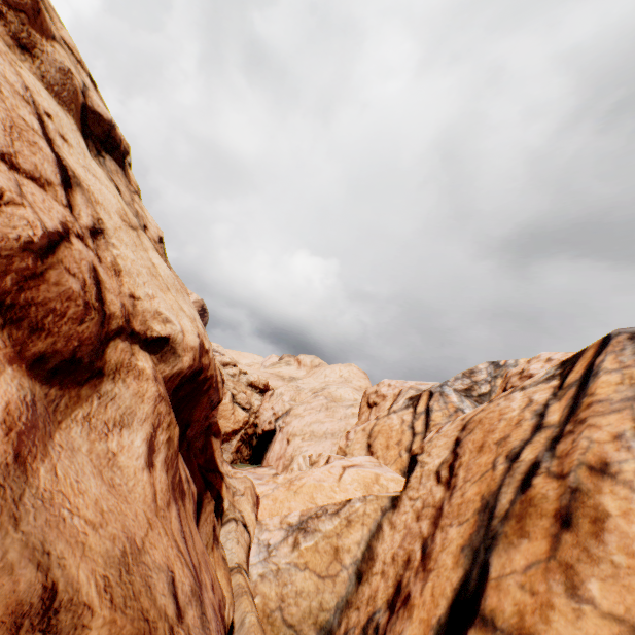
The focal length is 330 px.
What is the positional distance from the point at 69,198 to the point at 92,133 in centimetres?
431

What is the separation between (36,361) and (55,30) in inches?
317

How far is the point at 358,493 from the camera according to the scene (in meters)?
18.8

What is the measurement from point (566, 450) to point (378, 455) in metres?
17.1

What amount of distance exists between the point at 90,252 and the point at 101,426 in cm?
235

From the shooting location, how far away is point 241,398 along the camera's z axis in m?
38.4

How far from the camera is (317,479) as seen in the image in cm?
2025

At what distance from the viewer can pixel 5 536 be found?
2.12 meters

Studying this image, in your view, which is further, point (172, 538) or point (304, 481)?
point (304, 481)

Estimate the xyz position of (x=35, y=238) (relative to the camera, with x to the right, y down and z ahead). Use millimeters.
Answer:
(-2749, -769, 3261)

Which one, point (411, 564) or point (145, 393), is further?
point (411, 564)

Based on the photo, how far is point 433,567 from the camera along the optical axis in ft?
27.6

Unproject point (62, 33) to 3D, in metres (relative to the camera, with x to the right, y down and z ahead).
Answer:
(-6.92, -7.70, 9.10)

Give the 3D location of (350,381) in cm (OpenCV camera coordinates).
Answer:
(424, 819, 4186)

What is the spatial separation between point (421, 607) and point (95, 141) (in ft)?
44.7

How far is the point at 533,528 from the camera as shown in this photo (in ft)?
20.1

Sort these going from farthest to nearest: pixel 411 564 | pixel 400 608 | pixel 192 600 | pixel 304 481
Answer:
pixel 304 481, pixel 411 564, pixel 400 608, pixel 192 600

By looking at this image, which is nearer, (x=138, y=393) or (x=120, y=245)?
(x=138, y=393)

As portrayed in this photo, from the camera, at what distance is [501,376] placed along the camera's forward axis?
21531 millimetres

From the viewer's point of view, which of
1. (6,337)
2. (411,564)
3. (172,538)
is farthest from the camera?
(411,564)

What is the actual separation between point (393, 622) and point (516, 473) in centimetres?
507

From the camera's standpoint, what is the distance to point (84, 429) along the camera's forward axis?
3.79 m

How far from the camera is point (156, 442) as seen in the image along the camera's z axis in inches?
197
